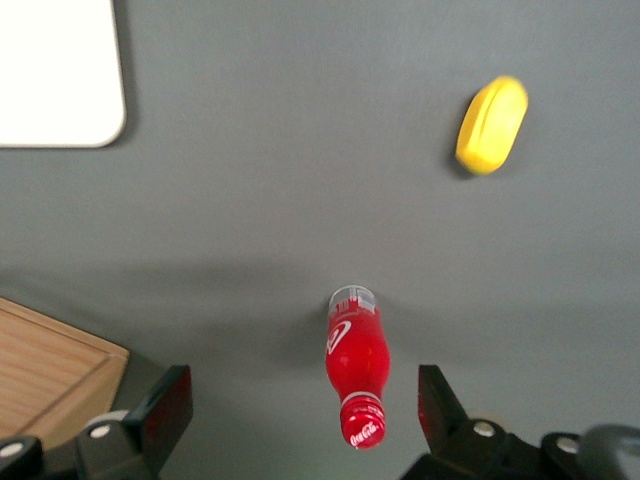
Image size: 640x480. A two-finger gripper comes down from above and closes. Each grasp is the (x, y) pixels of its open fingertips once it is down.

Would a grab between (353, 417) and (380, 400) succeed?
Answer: No

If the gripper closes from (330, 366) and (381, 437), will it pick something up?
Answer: Yes

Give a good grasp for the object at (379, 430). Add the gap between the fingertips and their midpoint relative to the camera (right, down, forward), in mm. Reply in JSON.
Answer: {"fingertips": [[310, 418], [405, 371]], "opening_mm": 72, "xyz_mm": [21, 103, 254]}

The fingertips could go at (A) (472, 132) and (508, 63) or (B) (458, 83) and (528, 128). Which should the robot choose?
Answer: B

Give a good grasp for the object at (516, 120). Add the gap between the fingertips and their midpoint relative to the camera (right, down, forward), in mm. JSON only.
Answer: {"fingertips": [[465, 175], [500, 77]], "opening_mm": 90, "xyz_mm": [144, -103, 349]}

